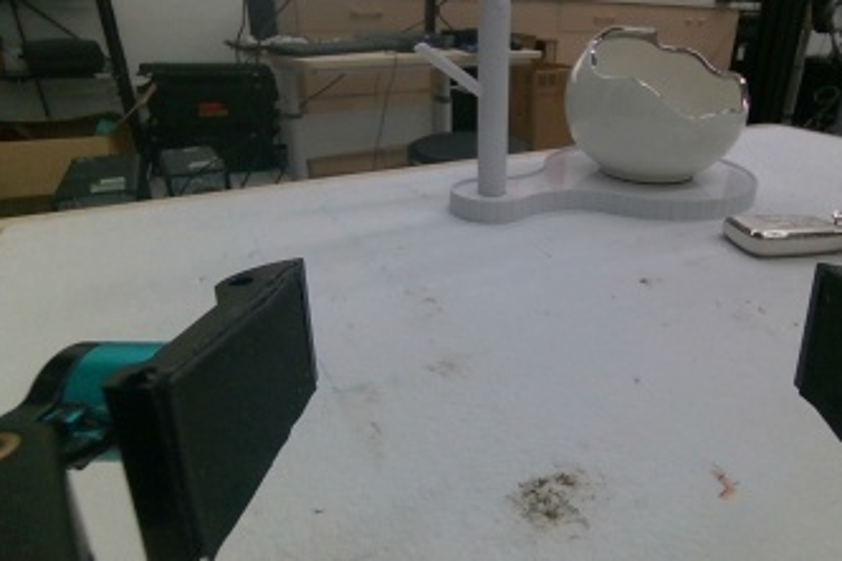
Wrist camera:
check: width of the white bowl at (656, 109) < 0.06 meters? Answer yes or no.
No
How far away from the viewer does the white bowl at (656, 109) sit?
I'd estimate 36.7 centimeters.
